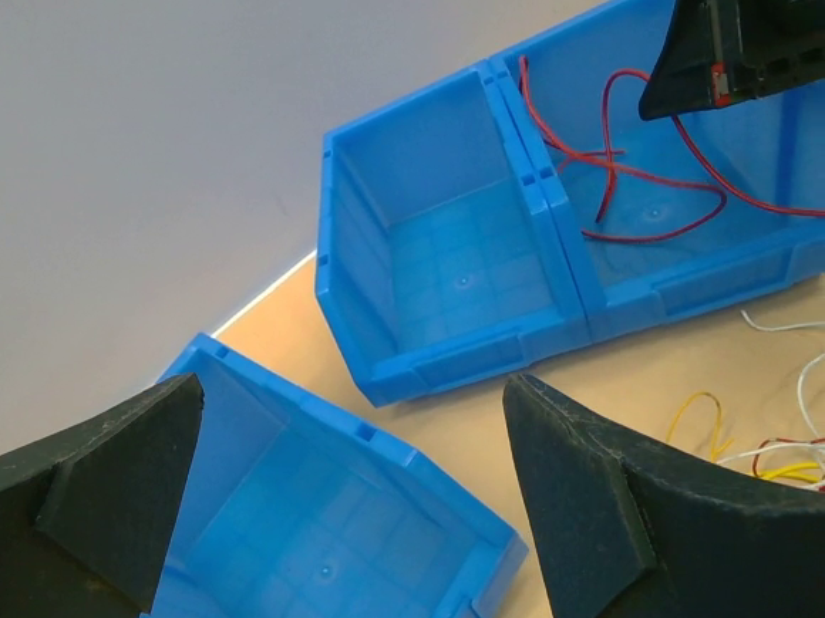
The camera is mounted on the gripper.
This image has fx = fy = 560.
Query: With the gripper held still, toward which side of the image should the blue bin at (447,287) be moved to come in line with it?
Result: left
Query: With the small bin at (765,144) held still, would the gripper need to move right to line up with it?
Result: yes
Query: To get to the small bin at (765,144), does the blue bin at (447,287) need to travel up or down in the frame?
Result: up
